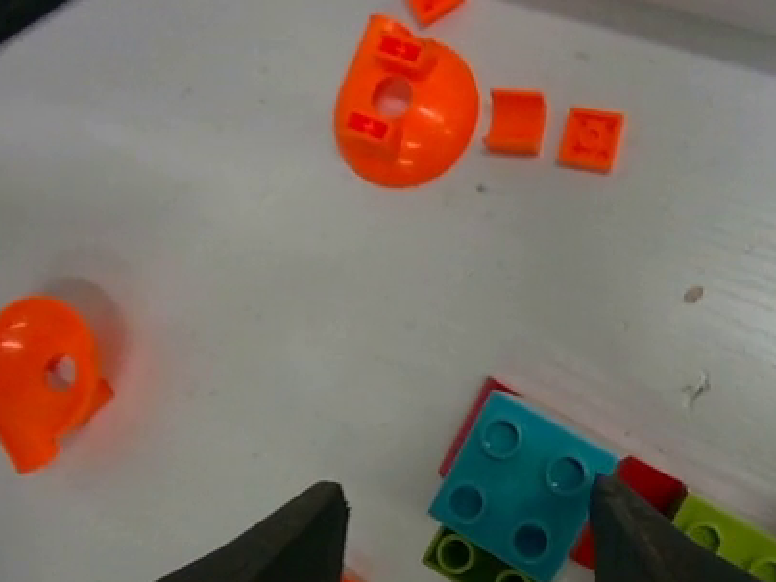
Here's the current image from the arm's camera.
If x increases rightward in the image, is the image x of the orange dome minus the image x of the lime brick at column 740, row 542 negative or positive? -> negative
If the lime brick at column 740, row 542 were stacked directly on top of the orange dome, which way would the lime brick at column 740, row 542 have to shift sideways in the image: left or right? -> left
